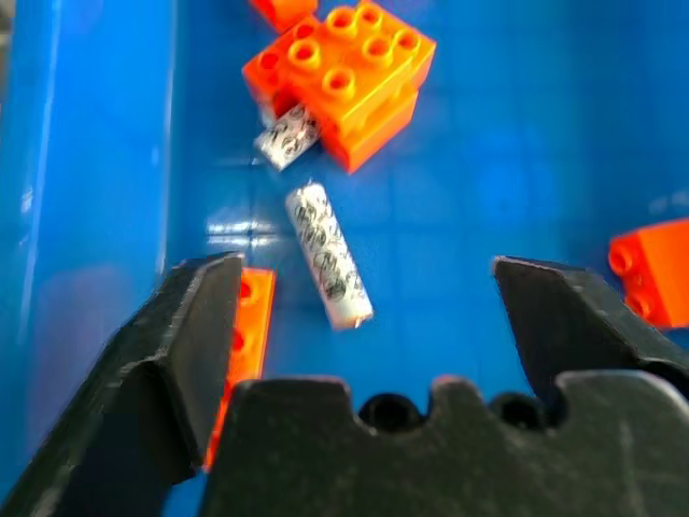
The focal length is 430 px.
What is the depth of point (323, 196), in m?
0.15
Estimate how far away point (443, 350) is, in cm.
15.4
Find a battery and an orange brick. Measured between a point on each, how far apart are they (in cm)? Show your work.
Battery: pixel (327, 253), depth ≈ 14.3 cm
Orange brick: pixel (342, 77), depth ≈ 13.7 cm
Offset across the image ≈ 5.7 cm
Depth offset = 14.3 - 13.7 = 0.6 cm
Total distance = √(offset across the image² + depth offset²) = √(5.7² + 0.6²) = 5.7 cm
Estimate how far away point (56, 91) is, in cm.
10.2
